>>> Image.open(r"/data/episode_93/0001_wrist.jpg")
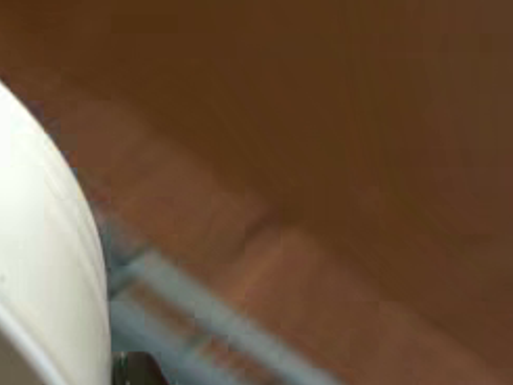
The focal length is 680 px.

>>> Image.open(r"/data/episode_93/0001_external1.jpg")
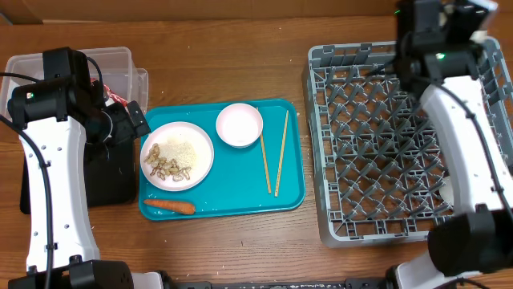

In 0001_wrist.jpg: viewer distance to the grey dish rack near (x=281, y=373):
389 millimetres
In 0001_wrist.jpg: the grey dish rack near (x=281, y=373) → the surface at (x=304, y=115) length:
212 millimetres
